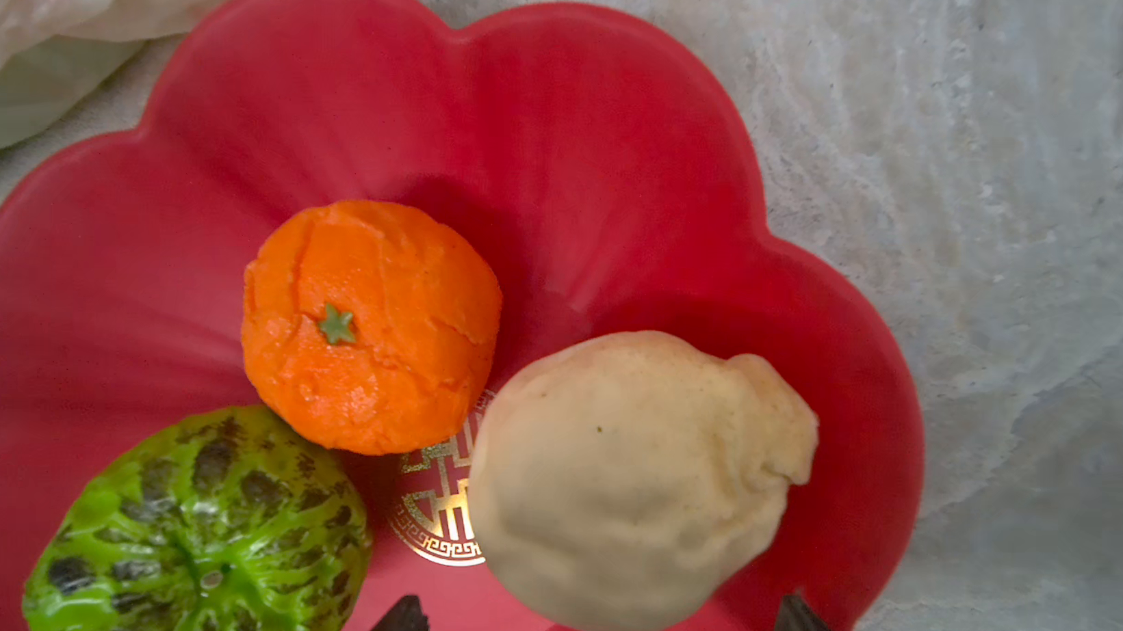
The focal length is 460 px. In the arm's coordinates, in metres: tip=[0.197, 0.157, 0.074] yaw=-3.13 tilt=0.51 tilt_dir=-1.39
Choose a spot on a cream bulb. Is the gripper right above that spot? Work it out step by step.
Cream bulb: at (631, 480)
Where the gripper would land: (608, 589)
Gap right in the picture ≈ 0.005 m
Gap up in the picture ≈ 0.024 m
Picture right, in the arm's axes = (cos(yaw), sin(yaw)) = (cos(-3.13), sin(-3.13)) = (-1.000, -0.012)
Picture up, in the arm's axes = (-sin(yaw), cos(yaw)) = (0.012, -1.000)
Move = gap right · picture right + gap up · picture up = 0.005 · (-1.000, -0.012) + 0.024 · (0.012, -1.000) = (-0.005, -0.024) m
New position = tip + move = (0.197, 0.157) + (-0.005, -0.024) = (0.192, 0.133) m
Distance to move = √((-0.005)² + (-0.024)²) = 0.025 m
Lined up (within 0.02 m)? 0.025 ≥ 0.02, so no
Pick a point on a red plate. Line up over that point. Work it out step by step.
Red plate: at (602, 96)
Where the gripper would land: (608, 589)
Gap right in the picture ≈ -0.003 m
Gap up in the picture ≈ 0.112 m
Picture right, in the arm's axes = (cos(yaw), sin(yaw)) = (cos(-3.13), sin(-3.13)) = (-1.000, -0.012)
Picture up, in the arm's axes = (-sin(yaw), cos(yaw)) = (0.012, -1.000)
Move = gap right · picture right + gap up · picture up = -0.003 · (-1.000, -0.012) + 0.112 · (0.012, -1.000) = (0.004, -0.112) m
New position = tip + move = (0.197, 0.157) + (0.004, -0.112) = (0.201, 0.045) m
Distance to move = √(0.004² + (-0.112)²) = 0.112 m
Lined up before the move (within 0.02 m)? 0.112 ≥ 0.02, so no
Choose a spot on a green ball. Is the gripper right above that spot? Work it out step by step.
Green ball: at (190, 570)
Where the gripper would land: (608, 589)
Gap right in the picture ≈ -0.098 m
Gap up in the picture ≈ 0.002 m
Picture right, in the arm's axes = (cos(yaw), sin(yaw)) = (cos(-3.13), sin(-3.13)) = (-1.000, -0.012)
Picture up, in the arm's axes = (-sin(yaw), cos(yaw)) = (0.012, -1.000)
Move = gap right · picture right + gap up · picture up = -0.098 · (-1.000, -0.012) + 0.002 · (0.012, -1.000) = (0.098, -0.001) m
New position = tip + move = (0.197, 0.157) + (0.098, -0.001) = (0.295, 0.156) m
Distance to move = √(0.098² + (-0.001)²) = 0.098 m
Lined up (within 0.02 m)? 0.098 ≥ 0.02, so no
